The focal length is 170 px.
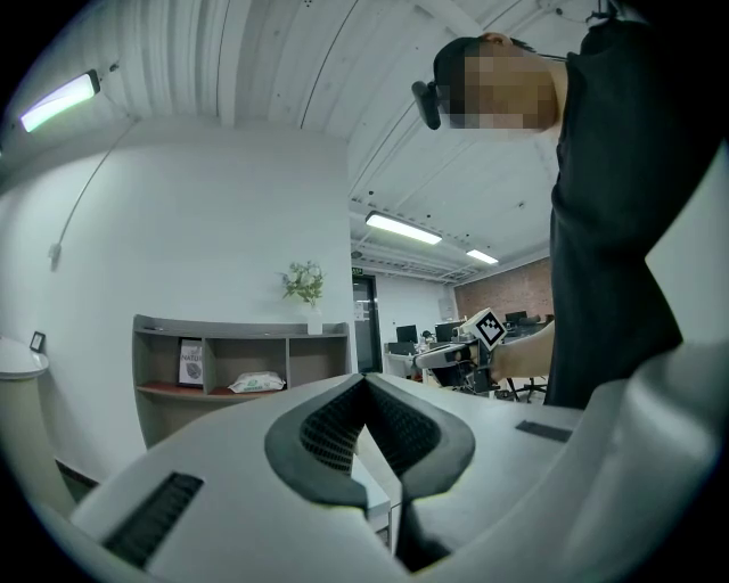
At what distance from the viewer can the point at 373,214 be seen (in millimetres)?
1751

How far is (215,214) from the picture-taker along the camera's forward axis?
67.0cm

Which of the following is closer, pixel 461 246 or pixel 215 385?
pixel 215 385

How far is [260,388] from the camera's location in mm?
532

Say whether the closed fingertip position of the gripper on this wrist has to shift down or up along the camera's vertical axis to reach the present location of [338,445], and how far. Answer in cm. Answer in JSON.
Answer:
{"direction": "down", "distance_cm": 3.3}

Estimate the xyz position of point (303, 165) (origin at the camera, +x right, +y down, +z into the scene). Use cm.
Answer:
(-41.6, -88.0, 99.6)

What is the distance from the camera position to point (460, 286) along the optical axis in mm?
5270

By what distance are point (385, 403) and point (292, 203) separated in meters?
1.081

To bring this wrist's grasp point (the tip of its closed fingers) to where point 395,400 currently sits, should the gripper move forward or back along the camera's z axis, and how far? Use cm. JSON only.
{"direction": "back", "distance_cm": 2.9}

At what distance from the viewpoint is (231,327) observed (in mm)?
612

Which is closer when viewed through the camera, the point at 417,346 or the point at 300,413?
the point at 300,413

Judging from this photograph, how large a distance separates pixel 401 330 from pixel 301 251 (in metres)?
3.150

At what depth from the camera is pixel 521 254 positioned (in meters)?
3.635

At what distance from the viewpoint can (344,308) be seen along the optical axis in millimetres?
891

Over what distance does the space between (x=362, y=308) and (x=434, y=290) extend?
2569mm

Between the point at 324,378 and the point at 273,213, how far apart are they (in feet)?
2.933

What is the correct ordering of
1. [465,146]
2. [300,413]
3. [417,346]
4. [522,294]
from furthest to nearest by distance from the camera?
1. [522,294]
2. [417,346]
3. [465,146]
4. [300,413]

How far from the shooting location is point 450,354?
0.299m

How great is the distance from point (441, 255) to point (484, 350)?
13.383 ft

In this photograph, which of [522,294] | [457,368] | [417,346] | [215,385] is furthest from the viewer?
[522,294]

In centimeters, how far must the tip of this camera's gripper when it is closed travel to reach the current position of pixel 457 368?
29.6

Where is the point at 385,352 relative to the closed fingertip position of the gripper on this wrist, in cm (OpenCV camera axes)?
(50.4, 135.8, 378.3)

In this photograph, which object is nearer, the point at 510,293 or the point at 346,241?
the point at 346,241

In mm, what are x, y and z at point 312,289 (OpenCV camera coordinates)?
(-217, -12, 712)

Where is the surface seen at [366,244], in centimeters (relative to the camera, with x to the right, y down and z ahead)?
(4.3, -84.8, 294.2)

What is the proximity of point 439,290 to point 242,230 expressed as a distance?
551.6 centimetres

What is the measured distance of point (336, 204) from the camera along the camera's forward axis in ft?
3.427
